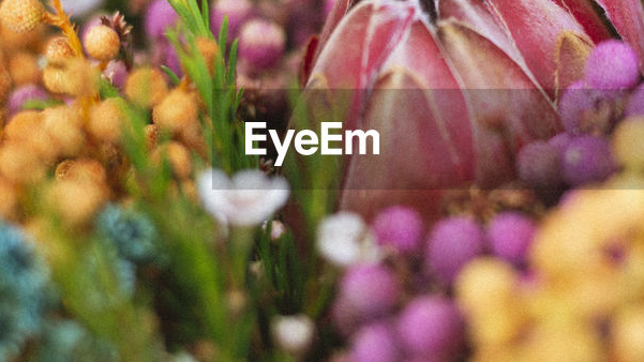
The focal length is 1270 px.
Judging by the image, how wide do you think the protea petal seen at (413, 127) is? Report lengths in millimeters.
22 mm
